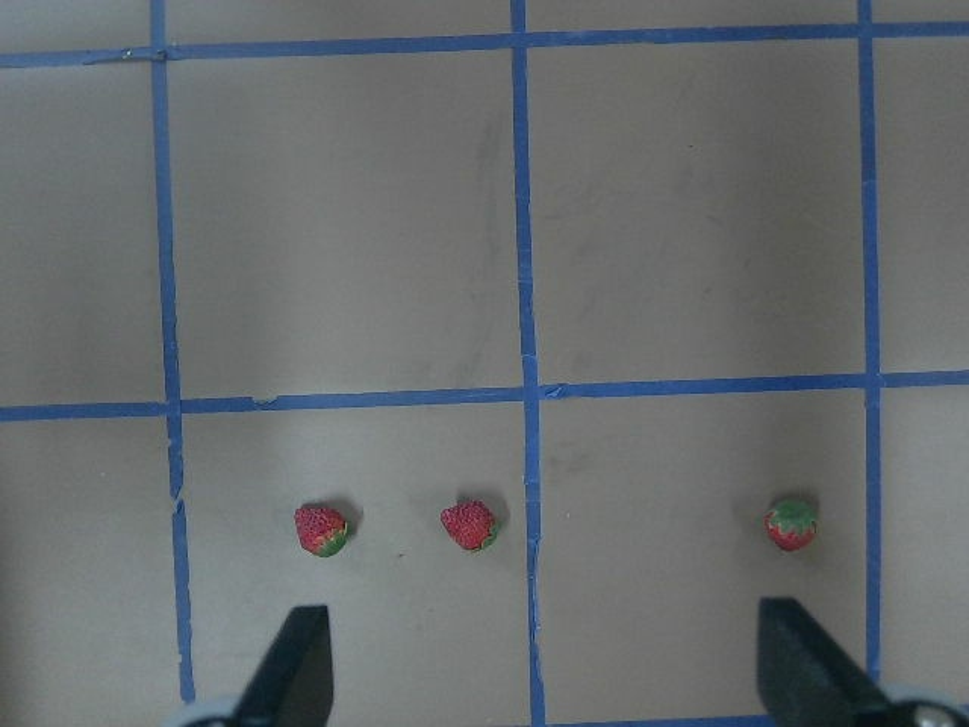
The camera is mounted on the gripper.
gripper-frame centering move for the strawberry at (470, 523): 0.03 m left / 0.07 m down
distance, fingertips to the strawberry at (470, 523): 0.30 m
